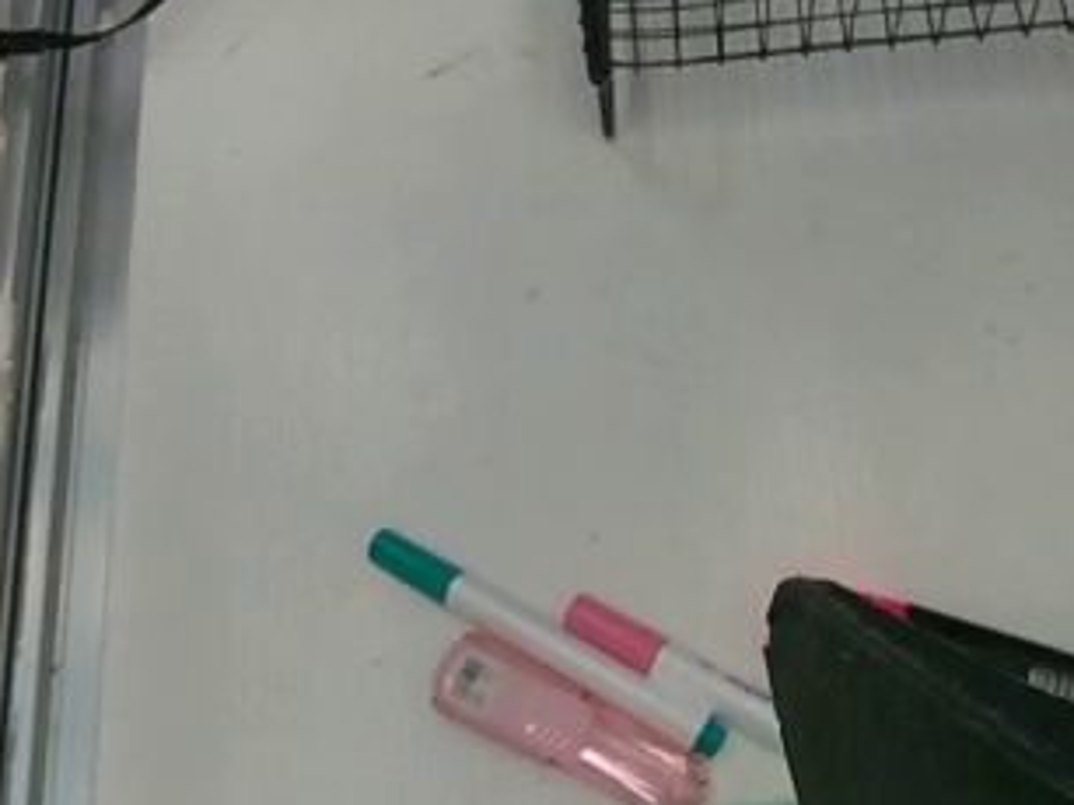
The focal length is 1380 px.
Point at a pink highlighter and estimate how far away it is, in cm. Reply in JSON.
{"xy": [505, 694], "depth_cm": 40.6}
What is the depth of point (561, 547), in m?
0.429
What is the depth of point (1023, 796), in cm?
9.1
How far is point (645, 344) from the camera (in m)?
0.447
